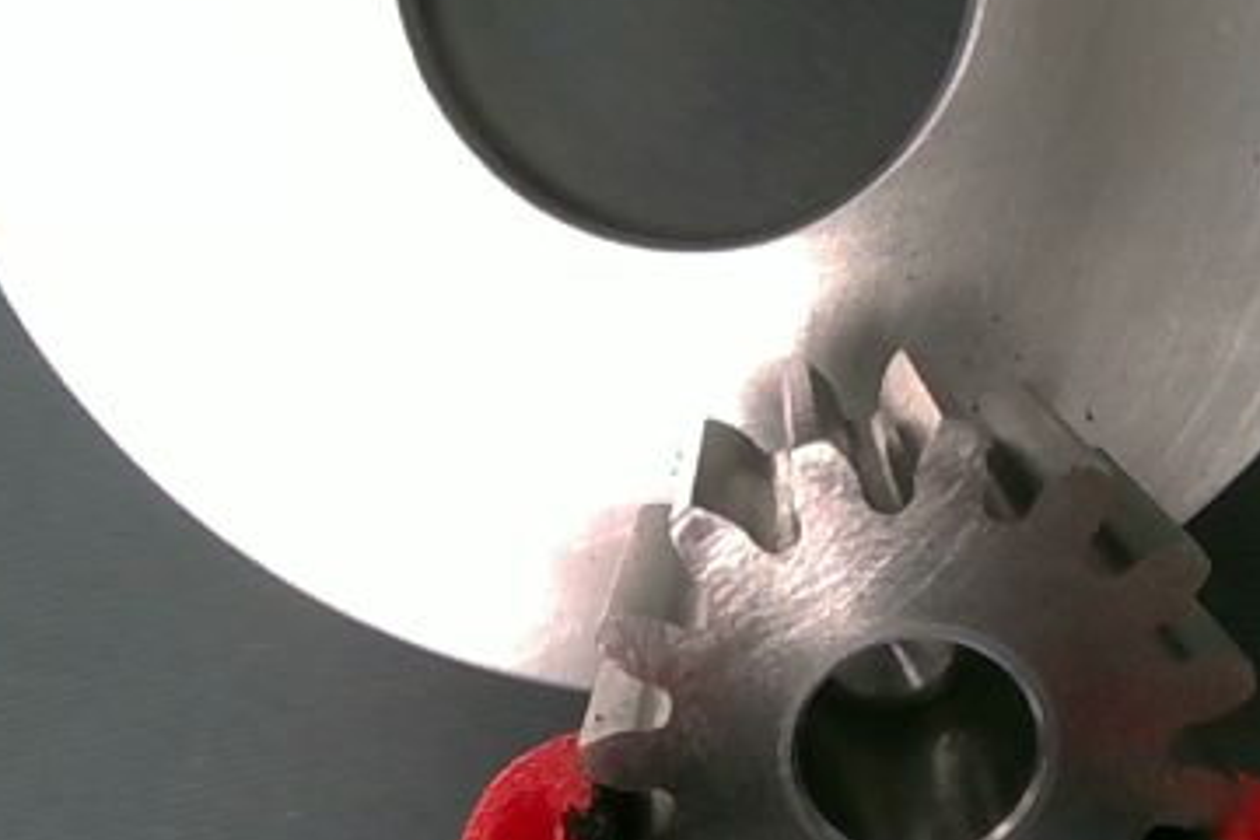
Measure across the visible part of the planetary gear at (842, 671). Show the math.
Actual size ≈ 3.8 cm
Edges: (627, 567), (1159, 825)
Apparent size = √((1159 − 627)² + (825 − 567)²) = 591 px
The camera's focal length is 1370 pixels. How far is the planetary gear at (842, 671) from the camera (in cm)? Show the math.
Depth = focal length × actual size ÷ apparent size = 1370 × 3.8 ÷ 591 = 8.8 cm
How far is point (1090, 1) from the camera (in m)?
0.108
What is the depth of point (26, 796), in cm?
14.2
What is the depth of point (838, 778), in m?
0.090
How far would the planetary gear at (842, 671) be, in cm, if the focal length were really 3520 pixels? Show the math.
Depth = focal length × actual size ÷ apparent size = 3520 × 3.8 ÷ 591 = 22.6 cm
